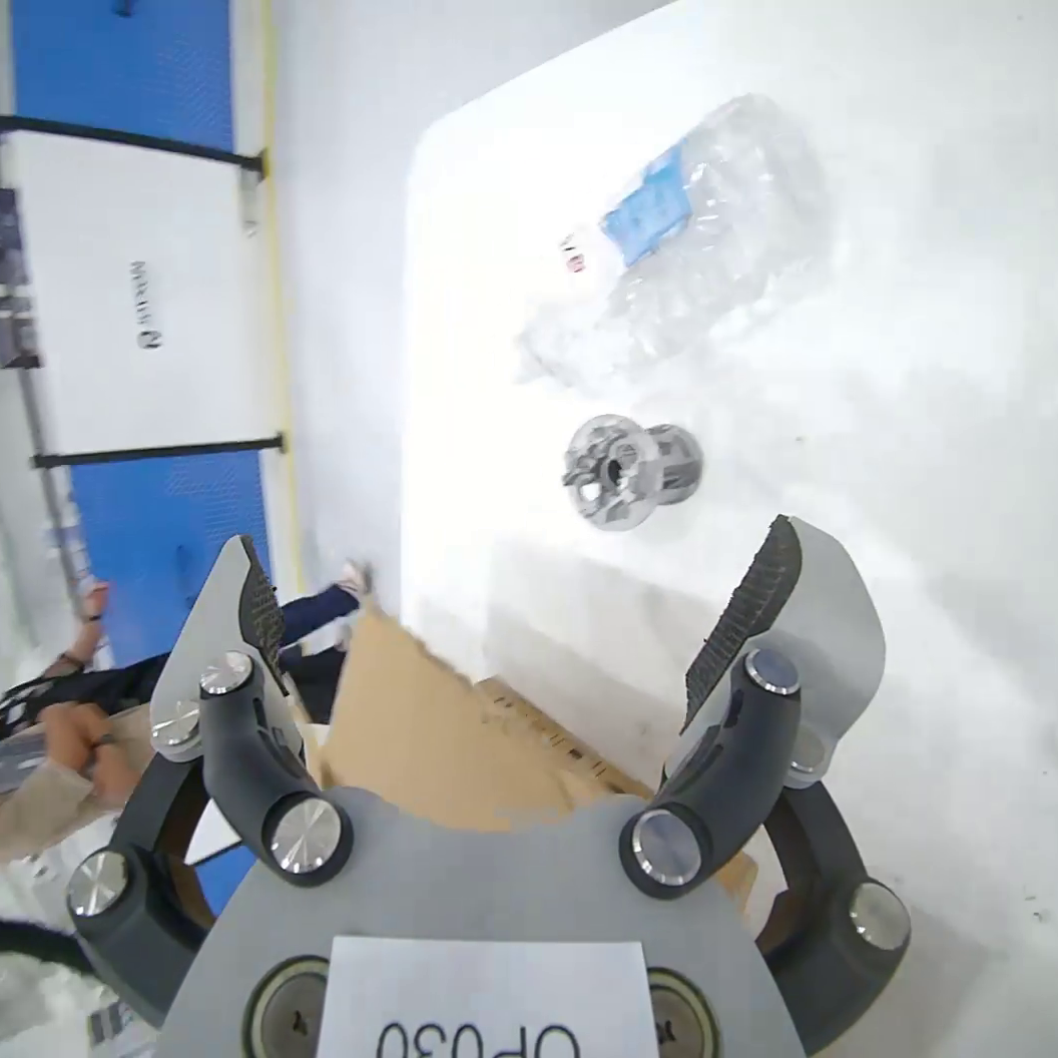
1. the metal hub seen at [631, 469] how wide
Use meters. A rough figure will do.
About 0.05 m.
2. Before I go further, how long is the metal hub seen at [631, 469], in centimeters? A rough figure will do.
7 cm or so.
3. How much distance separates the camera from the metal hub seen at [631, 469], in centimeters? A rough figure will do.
The depth is 22 cm.
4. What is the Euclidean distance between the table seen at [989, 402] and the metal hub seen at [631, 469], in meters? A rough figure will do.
Roughly 0.13 m in a straight line.
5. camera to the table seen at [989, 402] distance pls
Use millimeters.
Estimated at 155 mm.
